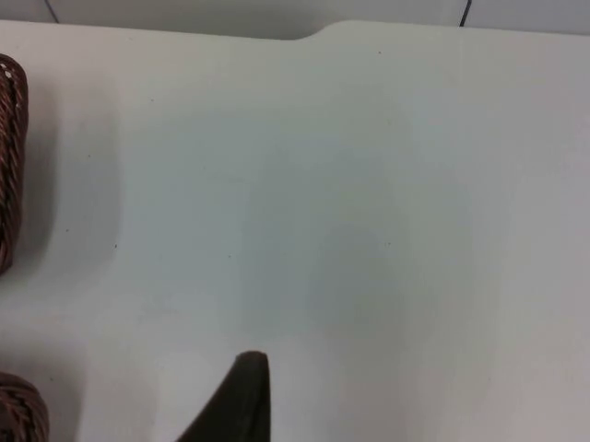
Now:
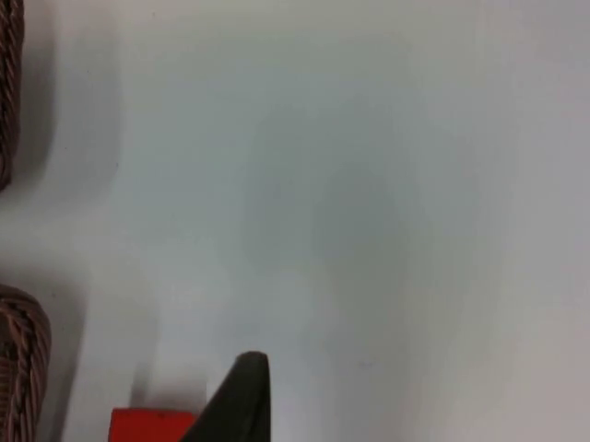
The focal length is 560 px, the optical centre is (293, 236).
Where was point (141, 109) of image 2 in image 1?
[140, 190]
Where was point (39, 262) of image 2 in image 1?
[37, 345]
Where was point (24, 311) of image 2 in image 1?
[22, 399]
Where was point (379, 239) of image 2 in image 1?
[375, 312]
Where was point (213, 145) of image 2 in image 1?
[210, 224]
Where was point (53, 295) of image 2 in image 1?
[50, 378]
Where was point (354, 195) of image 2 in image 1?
[349, 269]
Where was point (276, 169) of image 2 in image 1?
[272, 245]
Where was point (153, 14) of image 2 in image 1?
[152, 100]
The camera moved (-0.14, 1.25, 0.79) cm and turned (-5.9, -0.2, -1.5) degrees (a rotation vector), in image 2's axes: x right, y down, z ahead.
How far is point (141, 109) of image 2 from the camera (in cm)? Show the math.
Match in image 1: (140, 190)
Lens distortion: small
With the camera's turn undone = (140, 190) rotated by (5.9, 0.2, 1.5) degrees = (142, 127)
Disparity in y = 127 - 109 = 18 px
Pixels from centre = 127 - 236 = -109 px
Depth = (focal length · move down - pixels from centre · move ahead) / disparity = (560 · 1.25 - (-109) · 0.79) / 18 = (700 - (-86.11)) / 18 = 786.11 / 18 = 43.7 cm
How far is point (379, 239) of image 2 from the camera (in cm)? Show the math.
Match in image 1: (375, 312)
Lens distortion: small
With the camera's turn undone = (375, 312) rotated by (5.9, 0.2, 1.5) degrees = (375, 256)
Disparity in y = 256 - 239 = 17 px
Pixels from centre = 256 - 236 = 20 px
Depth = (focal length · move down - pixels from centre · move ahead) / disparity = (560 · 1.25 - 20 · 0.79) / 17 = (700 - 15.8) / 17 = 684.2 / 17 = 40.2 cm
